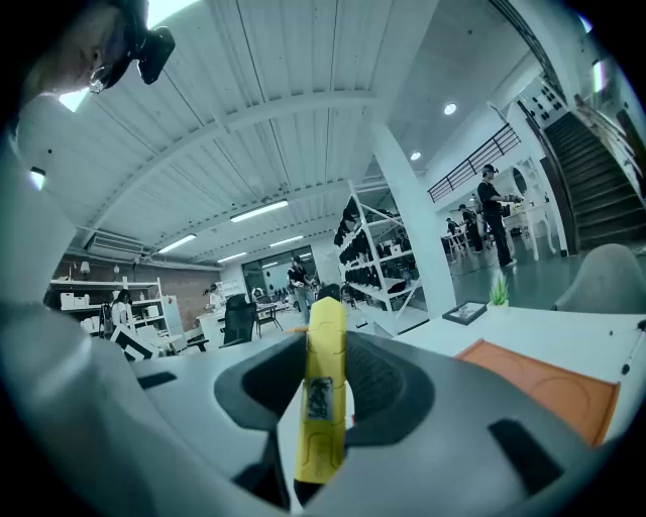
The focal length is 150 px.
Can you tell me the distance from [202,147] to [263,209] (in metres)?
1.58

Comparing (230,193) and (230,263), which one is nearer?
(230,193)

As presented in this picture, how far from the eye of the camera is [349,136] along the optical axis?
203.7 cm

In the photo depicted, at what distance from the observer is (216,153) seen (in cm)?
161.1

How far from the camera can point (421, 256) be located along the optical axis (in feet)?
4.88

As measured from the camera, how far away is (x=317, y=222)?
16.926 feet

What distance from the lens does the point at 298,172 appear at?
8.614 feet

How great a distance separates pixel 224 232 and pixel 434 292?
5.04 metres

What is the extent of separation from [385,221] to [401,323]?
1327mm

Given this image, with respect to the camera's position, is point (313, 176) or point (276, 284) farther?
point (276, 284)

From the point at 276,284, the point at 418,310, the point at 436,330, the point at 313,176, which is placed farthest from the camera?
the point at 276,284

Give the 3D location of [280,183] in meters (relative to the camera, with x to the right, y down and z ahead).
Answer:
(-0.914, -1.501, 2.803)

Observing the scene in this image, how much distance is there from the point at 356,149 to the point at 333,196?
1.71 metres

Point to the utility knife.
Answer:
(324,389)

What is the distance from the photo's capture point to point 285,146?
1.95 metres

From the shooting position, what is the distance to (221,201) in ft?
8.81

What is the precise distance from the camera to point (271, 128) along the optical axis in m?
1.57

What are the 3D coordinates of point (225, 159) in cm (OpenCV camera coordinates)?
(-147.1, -145.8, 176.8)
